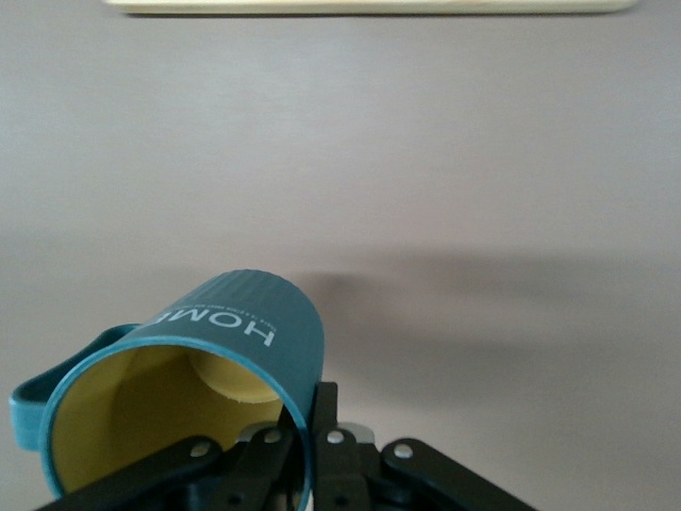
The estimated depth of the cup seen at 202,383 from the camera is 201 mm.
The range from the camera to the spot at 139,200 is 311 mm.
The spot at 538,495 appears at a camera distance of 325 mm.
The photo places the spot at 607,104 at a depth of 265 mm.
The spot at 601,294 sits 289 mm from the camera.
